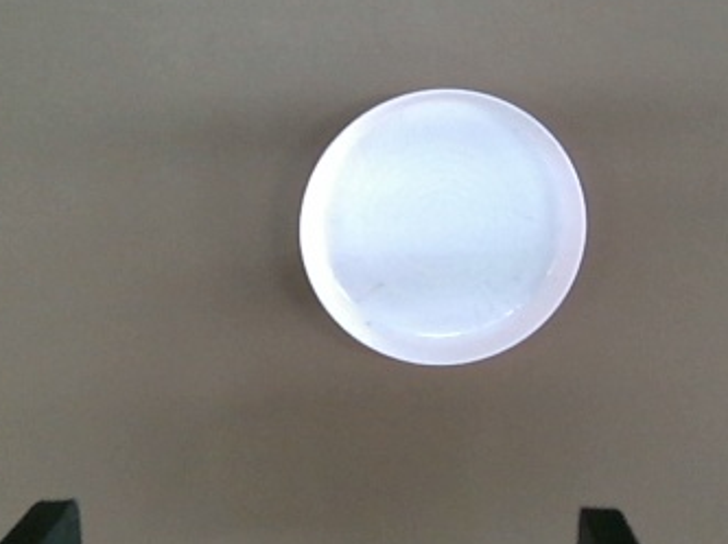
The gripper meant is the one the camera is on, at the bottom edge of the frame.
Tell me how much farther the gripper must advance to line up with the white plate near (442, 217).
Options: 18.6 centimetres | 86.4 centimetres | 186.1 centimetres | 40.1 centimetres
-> 40.1 centimetres
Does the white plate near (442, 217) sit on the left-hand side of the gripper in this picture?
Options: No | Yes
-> No
